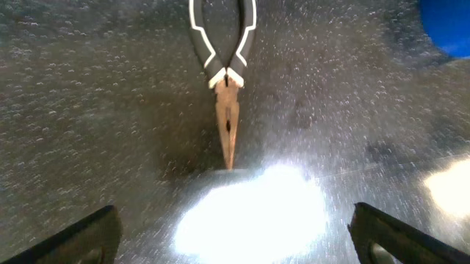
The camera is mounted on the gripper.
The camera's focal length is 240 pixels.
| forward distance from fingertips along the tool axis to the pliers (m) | 0.124 |
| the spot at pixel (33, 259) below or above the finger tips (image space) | below |
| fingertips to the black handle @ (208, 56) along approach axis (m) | 0.125 |
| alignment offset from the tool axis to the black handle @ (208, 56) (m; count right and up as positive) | -0.026, 0.045 |
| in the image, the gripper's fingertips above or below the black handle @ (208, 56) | below |
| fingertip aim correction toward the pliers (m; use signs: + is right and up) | -0.012, 0.026 |
